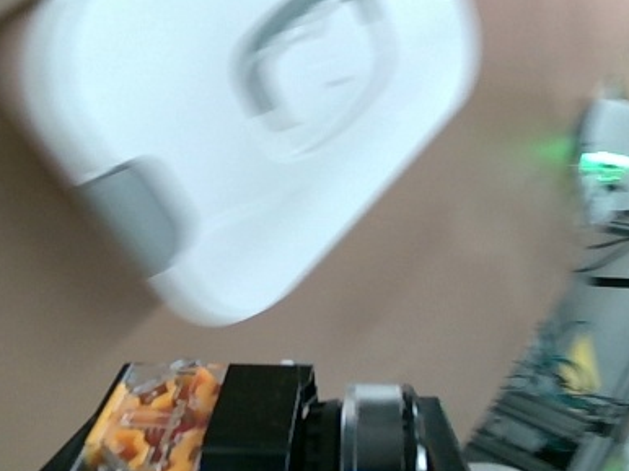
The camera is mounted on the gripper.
- Which is nearest the camera out of the orange switch at (163,465) and the box at (256,98)?
- the orange switch
- Which is nearest the camera out of the point at (387,41) and the point at (96,2)?
- the point at (96,2)
- Which is nearest the camera out of the point at (334,256) and the point at (580,131)?
- the point at (334,256)
- Which is nearest the camera out of the point at (339,250) and the point at (484,188)?
- the point at (339,250)
- is the point at (624,196) further away than 50cm from cam
(Y/N)
- Y
